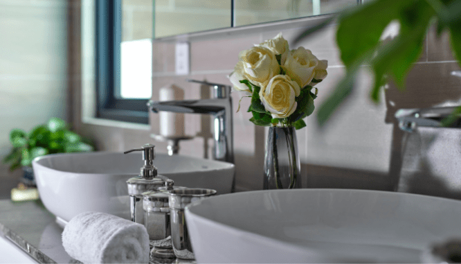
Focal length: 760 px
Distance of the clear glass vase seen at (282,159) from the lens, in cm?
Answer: I'd estimate 162.3 cm.
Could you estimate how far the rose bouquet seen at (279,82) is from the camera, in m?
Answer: The camera is 1.506 m from the rose bouquet seen at (279,82).
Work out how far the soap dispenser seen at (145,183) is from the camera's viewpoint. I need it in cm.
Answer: Roughly 154.0 cm from the viewpoint.
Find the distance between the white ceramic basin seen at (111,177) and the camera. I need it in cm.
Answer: Maybe 162.0 cm.
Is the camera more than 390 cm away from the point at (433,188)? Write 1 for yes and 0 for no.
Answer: 0
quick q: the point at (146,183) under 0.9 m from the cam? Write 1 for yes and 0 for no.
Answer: 0
